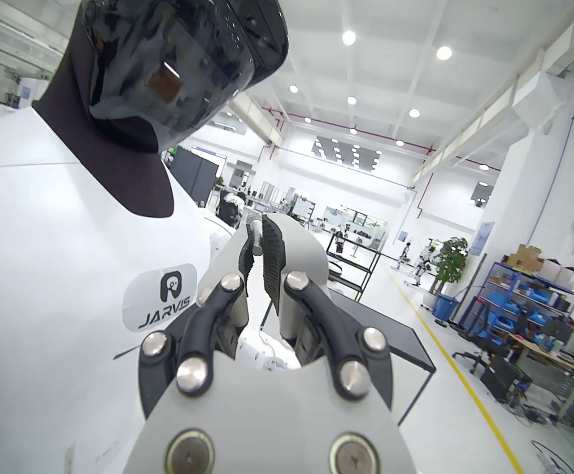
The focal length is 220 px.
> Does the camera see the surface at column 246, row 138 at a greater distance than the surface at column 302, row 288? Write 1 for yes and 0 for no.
1
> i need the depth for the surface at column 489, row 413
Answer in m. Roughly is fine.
The surface at column 489, row 413 sits about 2.0 meters away.
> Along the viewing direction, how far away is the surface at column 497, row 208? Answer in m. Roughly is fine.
The depth is 4.1 meters.
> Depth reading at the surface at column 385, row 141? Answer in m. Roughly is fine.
I'd say 7.2 meters.
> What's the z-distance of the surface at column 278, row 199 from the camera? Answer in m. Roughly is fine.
It's 7.3 meters away.
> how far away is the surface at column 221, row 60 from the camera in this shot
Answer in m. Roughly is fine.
I'd say 0.2 meters.
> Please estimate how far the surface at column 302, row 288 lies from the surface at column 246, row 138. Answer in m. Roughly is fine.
My estimate is 7.7 meters.
